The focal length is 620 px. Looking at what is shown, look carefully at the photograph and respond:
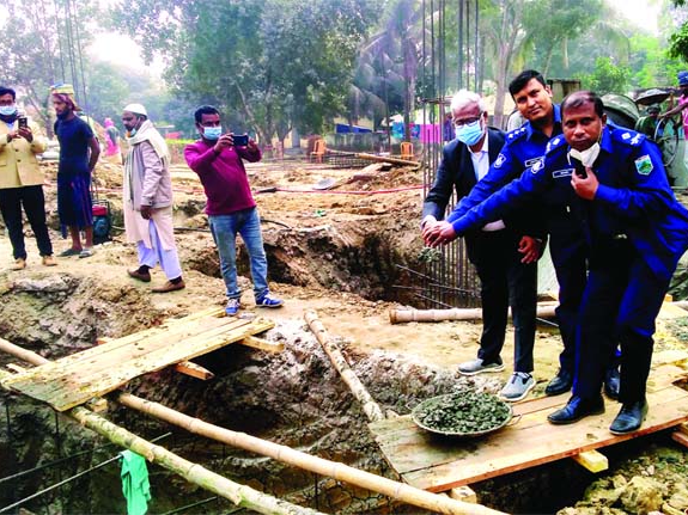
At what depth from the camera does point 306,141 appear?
2916cm

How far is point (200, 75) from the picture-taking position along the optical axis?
2552cm

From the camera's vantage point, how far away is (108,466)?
5694 mm

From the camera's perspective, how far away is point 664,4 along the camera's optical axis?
43786 millimetres

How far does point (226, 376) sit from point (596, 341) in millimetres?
3183

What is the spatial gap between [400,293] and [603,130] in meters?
6.47

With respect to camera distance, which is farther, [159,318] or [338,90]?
[338,90]

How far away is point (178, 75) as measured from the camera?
88.4 ft

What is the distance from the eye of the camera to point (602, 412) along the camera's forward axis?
10.2 ft

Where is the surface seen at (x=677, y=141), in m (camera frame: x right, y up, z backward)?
(4.73, 1.64, -8.62)

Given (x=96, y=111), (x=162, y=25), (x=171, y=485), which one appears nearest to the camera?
(x=171, y=485)

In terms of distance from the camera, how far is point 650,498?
105 inches

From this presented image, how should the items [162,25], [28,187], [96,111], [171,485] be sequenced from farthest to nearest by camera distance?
1. [96,111]
2. [162,25]
3. [28,187]
4. [171,485]

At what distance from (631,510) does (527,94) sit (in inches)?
80.4

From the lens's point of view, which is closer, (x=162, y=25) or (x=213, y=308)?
(x=213, y=308)

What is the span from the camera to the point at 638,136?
8.83 ft

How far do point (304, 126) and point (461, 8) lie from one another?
72.2 feet

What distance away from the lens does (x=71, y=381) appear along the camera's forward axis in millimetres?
4335

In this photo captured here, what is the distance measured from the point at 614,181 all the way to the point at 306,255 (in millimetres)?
6167

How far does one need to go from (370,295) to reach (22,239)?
15.1ft

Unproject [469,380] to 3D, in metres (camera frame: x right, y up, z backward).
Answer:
(0.82, -0.80, -4.01)

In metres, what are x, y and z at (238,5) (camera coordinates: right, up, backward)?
(-3.94, 9.46, -23.45)

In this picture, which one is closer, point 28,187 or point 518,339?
point 518,339
